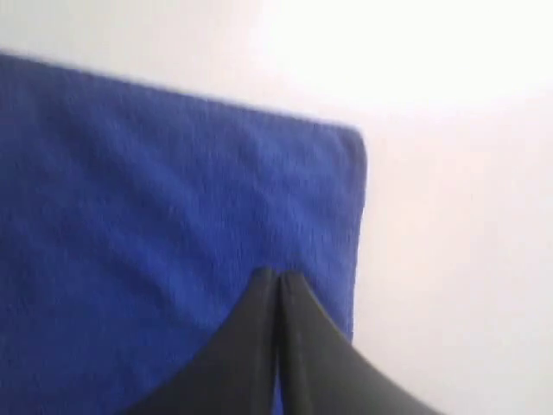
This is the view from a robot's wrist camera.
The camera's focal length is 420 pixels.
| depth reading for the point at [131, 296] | 6.7in |
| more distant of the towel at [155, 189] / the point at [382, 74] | the point at [382, 74] |
